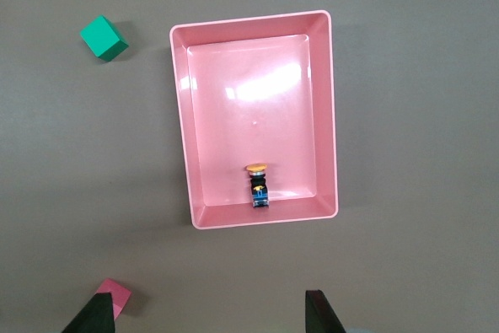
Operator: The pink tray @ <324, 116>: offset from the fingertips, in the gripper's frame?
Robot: right 0.169 m, up 0.115 m, forward 0.393 m
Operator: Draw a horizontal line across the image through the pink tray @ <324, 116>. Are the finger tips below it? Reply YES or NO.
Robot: YES
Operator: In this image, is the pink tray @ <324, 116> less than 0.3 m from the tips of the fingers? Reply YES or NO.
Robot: NO
